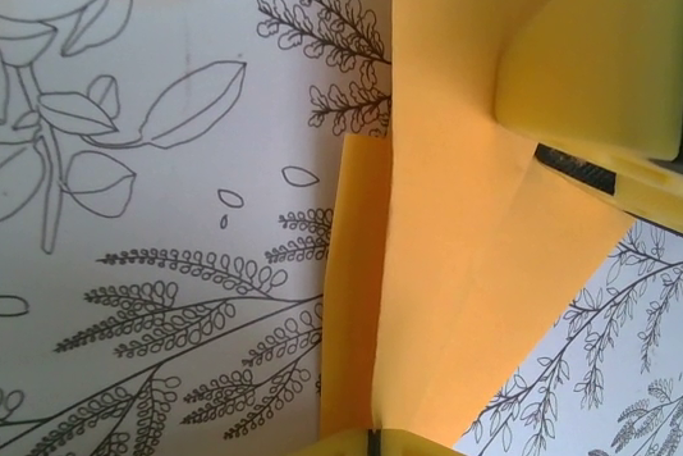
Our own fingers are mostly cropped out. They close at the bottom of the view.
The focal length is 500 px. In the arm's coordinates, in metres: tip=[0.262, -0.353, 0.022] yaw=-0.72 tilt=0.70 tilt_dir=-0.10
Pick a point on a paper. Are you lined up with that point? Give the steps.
Paper: pixel (463, 244)
Spot straight below the gripper: (354, 440)
Gap right in the picture ≈ 0.023 m
Gap up in the picture ≈ 0.039 m
Picture right, in the arm's axes = (cos(yaw), sin(yaw)) = (cos(-0.72), sin(-0.72)) = (0.752, -0.659)
Picture up, in the arm's axes = (-sin(yaw), cos(yaw)) = (0.659, 0.752)
Move = gap right × picture right + gap up × picture up = 0.023 × (0.752, -0.659) + 0.039 × (0.659, 0.752) = (0.043, 0.014) m
Target = tip + move = (0.262, -0.353) + (0.043, 0.014) = (0.305, -0.339) m
Distance to move = √(0.043² + 0.014²) = 0.045 m
Lined up (within 0.02 m)? 0.045 ≥ 0.02, so no
